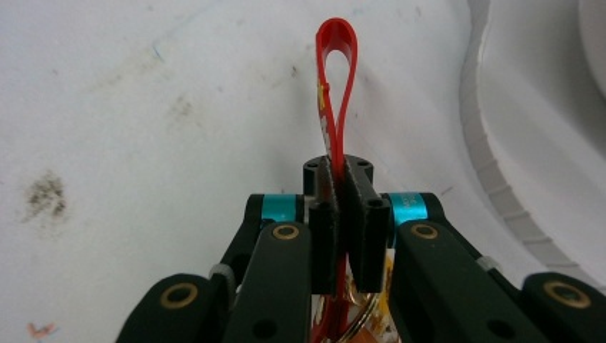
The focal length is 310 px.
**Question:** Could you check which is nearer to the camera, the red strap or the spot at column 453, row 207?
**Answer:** spot at column 453, row 207

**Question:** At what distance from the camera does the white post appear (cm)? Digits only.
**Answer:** not visible

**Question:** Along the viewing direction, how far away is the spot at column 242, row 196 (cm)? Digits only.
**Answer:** 13

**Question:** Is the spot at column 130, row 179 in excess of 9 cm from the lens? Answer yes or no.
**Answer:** yes

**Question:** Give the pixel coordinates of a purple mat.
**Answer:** purple mat not visible

